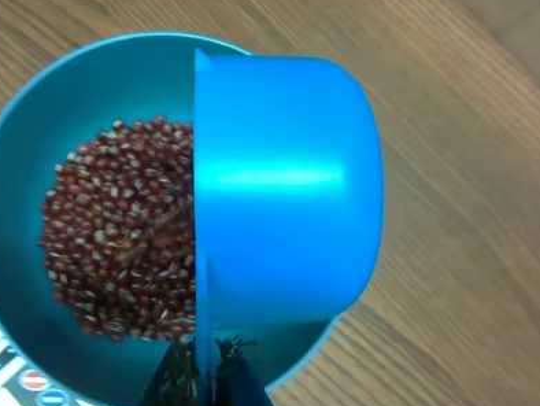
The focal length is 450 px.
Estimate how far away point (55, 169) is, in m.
0.232
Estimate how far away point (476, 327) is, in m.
0.324
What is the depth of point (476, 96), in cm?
36.9
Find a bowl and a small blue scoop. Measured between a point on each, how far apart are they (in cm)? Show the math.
Bowl: pixel (125, 78), depth ≈ 22.3 cm
Small blue scoop: pixel (285, 139), depth ≈ 10.5 cm
Offset across the image ≈ 7.9 cm
Depth offset = 22.3 - 10.5 = 11.8 cm
Distance = sqrt(offset across the image^2 + depth offset^2) = sqrt(7.9^2 + 11.8^2) = 14.2 cm
